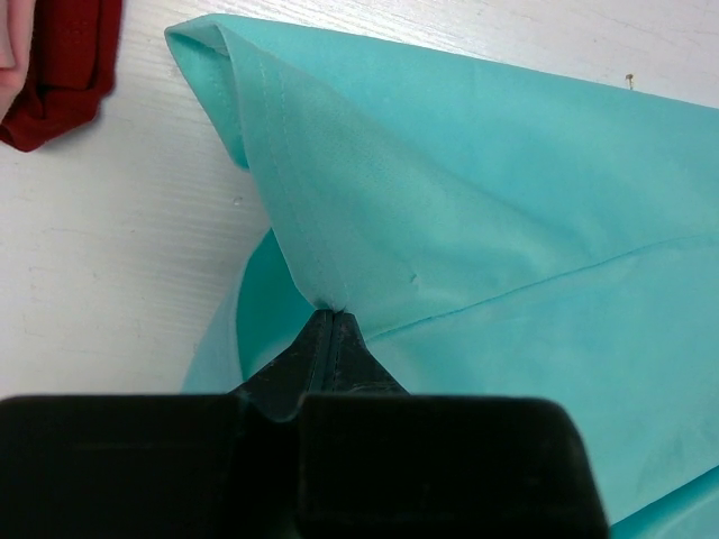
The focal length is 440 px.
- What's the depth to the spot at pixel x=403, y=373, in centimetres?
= 24.3
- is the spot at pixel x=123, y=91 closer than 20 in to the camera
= yes
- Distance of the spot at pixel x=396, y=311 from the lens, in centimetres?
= 22.6
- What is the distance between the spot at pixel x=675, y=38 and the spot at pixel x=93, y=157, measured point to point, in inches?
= 11.0
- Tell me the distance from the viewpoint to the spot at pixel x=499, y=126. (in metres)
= 0.212
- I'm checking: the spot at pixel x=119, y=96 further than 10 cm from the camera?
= yes
